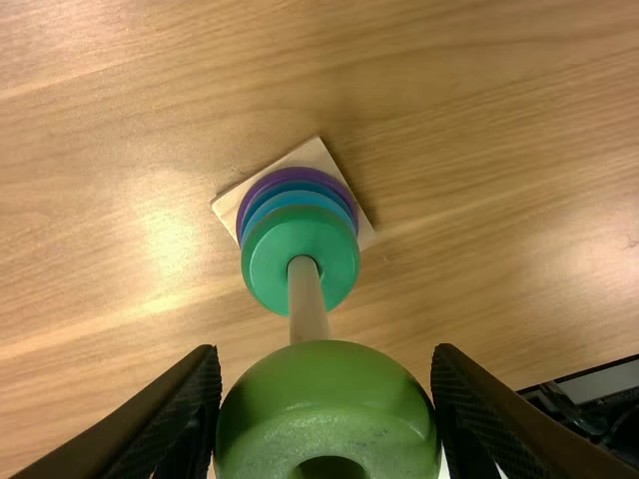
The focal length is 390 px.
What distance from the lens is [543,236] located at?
30.9 cm

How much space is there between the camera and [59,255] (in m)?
0.270

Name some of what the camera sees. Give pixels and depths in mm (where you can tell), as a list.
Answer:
- light green ring (328, 404)
- dark green ring (262, 267)
- peg (307, 304): 147 mm

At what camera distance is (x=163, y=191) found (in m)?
0.265

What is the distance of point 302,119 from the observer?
0.260 metres

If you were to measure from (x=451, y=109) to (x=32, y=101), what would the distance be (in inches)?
10.65

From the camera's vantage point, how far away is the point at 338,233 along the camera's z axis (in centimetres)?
19.4

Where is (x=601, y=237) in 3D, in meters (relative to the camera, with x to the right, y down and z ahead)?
(0.227, -0.001, 0.316)

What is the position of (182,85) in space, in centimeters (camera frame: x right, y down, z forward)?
(-8.9, -9.6, 24.6)

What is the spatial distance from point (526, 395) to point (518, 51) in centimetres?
32.5

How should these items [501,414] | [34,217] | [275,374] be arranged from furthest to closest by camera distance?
[34,217]
[275,374]
[501,414]

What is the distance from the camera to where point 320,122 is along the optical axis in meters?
0.262

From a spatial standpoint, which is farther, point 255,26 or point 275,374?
point 255,26

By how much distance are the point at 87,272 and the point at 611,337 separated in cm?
44.1

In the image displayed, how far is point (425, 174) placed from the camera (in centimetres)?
28.2

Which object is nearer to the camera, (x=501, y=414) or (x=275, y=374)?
(x=501, y=414)

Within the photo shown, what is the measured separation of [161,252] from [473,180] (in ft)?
0.765

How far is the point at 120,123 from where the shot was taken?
0.814 feet
